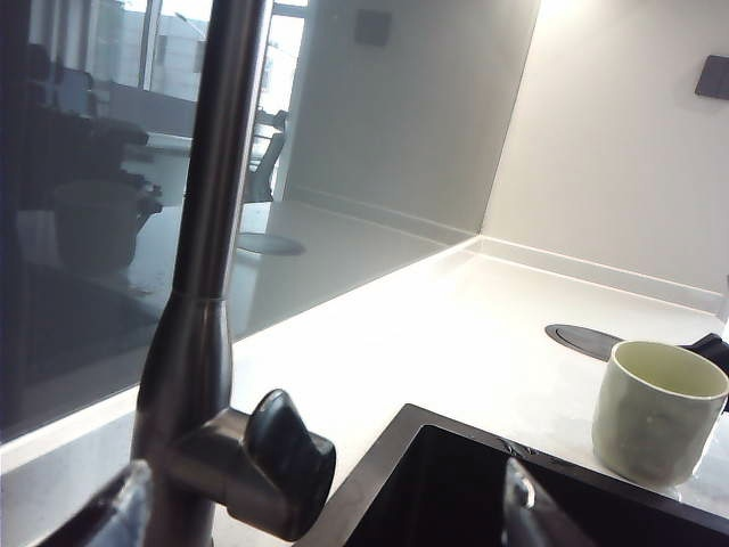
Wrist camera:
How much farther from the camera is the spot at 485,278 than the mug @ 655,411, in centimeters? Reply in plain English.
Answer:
69.7cm behind.
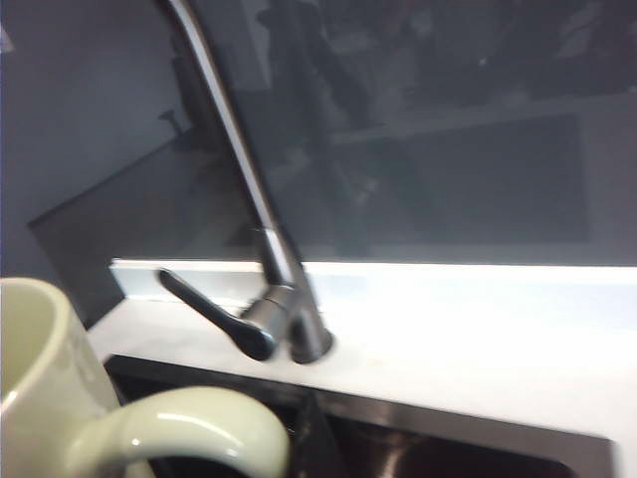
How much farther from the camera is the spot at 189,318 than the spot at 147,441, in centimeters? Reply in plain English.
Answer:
49.0cm behind.
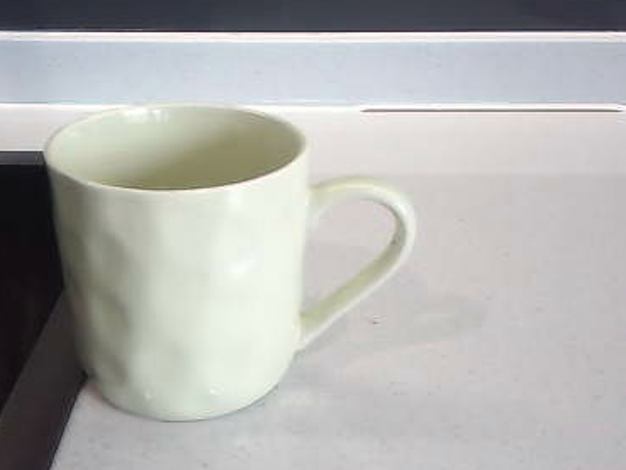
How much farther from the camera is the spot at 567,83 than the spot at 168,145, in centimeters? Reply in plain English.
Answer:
27.6cm behind.
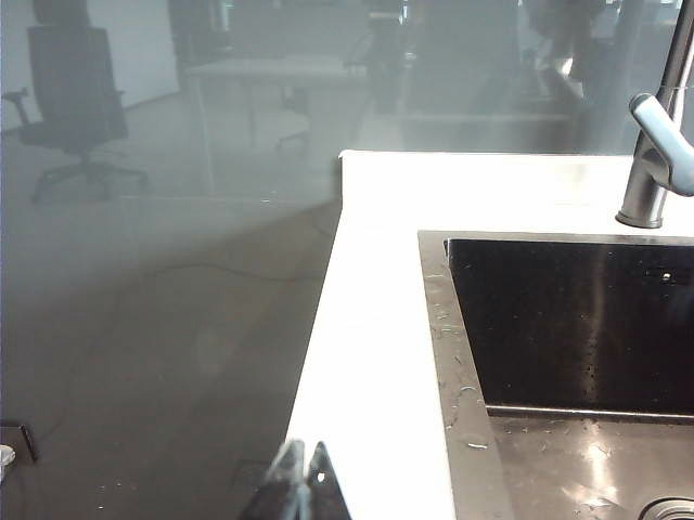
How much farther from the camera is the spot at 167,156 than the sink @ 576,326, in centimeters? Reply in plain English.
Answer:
11.7cm behind.
